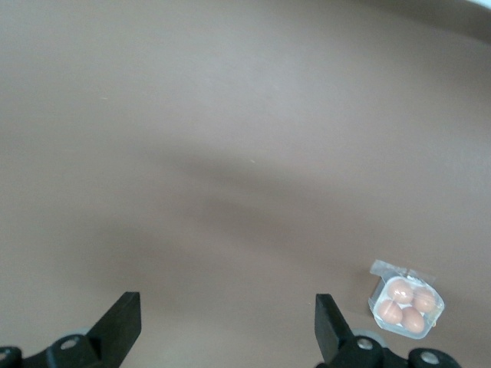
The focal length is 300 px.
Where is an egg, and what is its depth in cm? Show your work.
Location: (389, 310)
Edge pixels: (383, 320), (397, 305)
Size in the image = sqrt((397 - 383)^2 + (320 - 305)^2) = 21 px
Actual size: about 3.9 cm
Depth = focal length * actual size / size in the image = 300 * 3.9 / 21 = 55.7 cm
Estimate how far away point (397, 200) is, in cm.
54.1
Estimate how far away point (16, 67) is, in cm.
48.8
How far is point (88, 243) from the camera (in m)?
0.561
